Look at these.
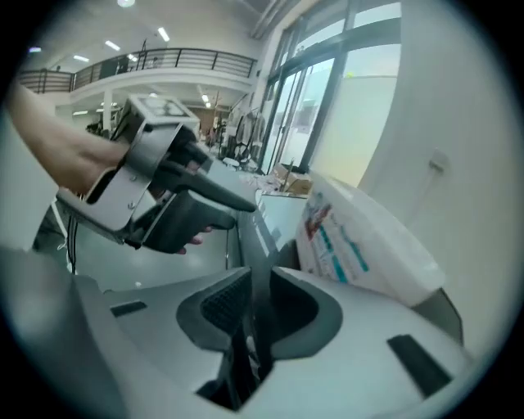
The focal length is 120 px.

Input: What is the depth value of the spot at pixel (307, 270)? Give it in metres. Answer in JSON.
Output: {"estimate_m": 0.1}
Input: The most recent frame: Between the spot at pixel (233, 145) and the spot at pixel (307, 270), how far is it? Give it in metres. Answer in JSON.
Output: {"estimate_m": 3.8}
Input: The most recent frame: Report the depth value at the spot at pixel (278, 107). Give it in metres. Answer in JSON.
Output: {"estimate_m": 2.3}
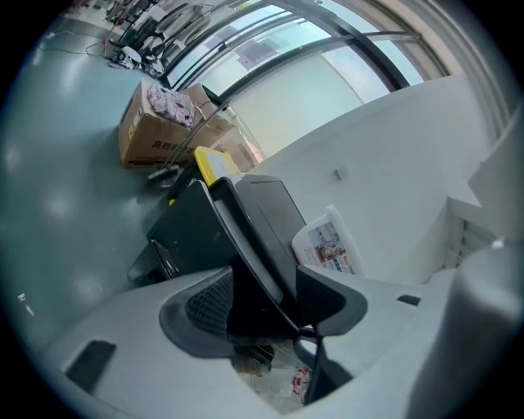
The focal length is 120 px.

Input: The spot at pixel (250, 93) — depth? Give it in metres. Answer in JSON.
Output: {"estimate_m": 1.1}
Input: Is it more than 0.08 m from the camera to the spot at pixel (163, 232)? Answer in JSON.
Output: {"estimate": true}
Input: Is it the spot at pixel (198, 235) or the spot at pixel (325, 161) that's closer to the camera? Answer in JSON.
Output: {"estimate": "spot at pixel (198, 235)"}
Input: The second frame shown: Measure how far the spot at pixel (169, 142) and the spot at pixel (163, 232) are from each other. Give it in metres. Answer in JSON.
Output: {"estimate_m": 1.0}
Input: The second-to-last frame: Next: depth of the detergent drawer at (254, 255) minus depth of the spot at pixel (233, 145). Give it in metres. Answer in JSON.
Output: {"estimate_m": -3.1}
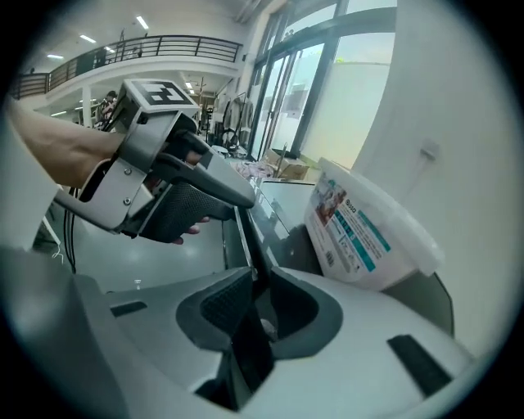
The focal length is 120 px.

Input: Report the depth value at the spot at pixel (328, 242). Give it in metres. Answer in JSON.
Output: {"estimate_m": 0.1}
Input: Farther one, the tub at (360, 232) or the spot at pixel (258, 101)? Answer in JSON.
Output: {"estimate": "spot at pixel (258, 101)"}
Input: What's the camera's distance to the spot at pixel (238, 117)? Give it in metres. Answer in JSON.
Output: {"estimate_m": 2.4}
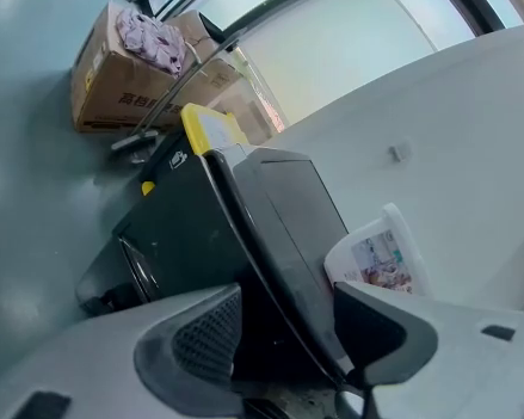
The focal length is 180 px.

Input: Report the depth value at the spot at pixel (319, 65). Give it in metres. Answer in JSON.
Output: {"estimate_m": 1.0}
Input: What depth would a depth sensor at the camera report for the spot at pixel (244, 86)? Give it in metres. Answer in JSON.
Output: {"estimate_m": 1.2}
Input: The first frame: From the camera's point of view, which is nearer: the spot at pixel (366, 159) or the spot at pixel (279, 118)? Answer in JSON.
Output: {"estimate": "spot at pixel (366, 159)"}
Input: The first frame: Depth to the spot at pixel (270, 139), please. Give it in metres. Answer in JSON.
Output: {"estimate_m": 2.6}
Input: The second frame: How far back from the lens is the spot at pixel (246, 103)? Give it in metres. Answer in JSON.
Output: {"estimate_m": 1.1}
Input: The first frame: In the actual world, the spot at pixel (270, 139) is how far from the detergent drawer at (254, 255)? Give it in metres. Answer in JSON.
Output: {"estimate_m": 3.0}
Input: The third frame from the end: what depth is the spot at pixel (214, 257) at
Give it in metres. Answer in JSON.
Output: {"estimate_m": 0.1}
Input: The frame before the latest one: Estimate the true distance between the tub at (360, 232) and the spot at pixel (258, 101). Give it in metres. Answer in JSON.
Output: {"estimate_m": 3.2}
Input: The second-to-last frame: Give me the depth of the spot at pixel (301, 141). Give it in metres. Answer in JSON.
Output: {"estimate_m": 1.5}
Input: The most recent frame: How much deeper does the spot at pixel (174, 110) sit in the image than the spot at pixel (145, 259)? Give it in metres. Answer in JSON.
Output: {"estimate_m": 0.8}
